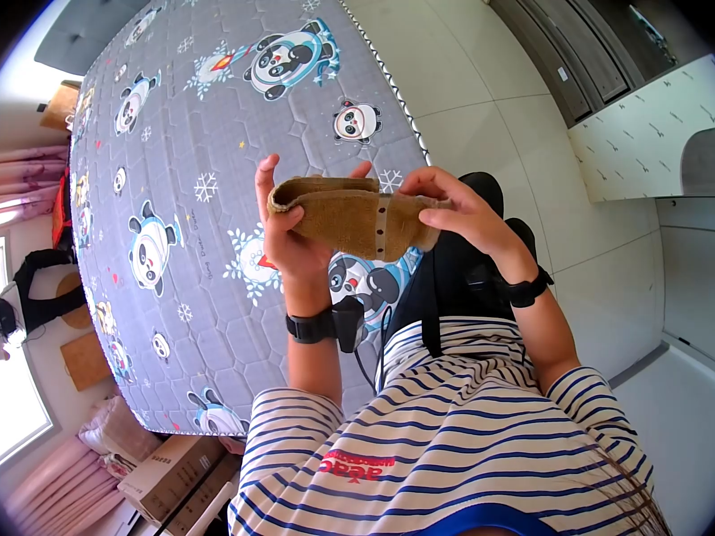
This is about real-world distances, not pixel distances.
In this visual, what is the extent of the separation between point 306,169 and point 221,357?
55.2 cm

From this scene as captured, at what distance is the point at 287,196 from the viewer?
0.736ft

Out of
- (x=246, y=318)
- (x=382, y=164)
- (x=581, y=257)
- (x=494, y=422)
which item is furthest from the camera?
(x=581, y=257)

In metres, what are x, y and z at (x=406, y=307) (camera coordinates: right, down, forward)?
(0.090, 0.071, 0.496)

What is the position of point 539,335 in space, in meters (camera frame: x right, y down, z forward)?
(0.240, 0.085, 0.295)

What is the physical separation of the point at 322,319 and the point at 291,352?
0.07 metres

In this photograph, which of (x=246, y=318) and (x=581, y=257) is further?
(x=581, y=257)

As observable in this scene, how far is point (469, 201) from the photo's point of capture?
0.837 ft

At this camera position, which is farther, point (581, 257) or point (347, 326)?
point (581, 257)

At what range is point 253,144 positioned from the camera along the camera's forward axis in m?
0.60

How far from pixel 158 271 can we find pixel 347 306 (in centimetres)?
72.3

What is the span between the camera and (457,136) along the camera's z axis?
235.8 cm

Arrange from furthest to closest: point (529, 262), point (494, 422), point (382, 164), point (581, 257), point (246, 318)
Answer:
point (581, 257) → point (246, 318) → point (382, 164) → point (529, 262) → point (494, 422)

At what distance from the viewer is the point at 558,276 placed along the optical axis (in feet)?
3.12

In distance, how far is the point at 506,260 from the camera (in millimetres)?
277

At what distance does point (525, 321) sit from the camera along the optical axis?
30.9 cm

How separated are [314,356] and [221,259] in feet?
1.48

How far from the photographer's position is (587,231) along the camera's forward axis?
2.929ft

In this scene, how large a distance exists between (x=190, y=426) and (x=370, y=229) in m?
1.00

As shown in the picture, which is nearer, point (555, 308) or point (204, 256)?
point (555, 308)

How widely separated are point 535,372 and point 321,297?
12.80 inches

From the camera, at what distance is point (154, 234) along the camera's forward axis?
0.68m

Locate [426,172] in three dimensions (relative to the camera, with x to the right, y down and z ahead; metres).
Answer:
(0.069, -0.097, 0.259)
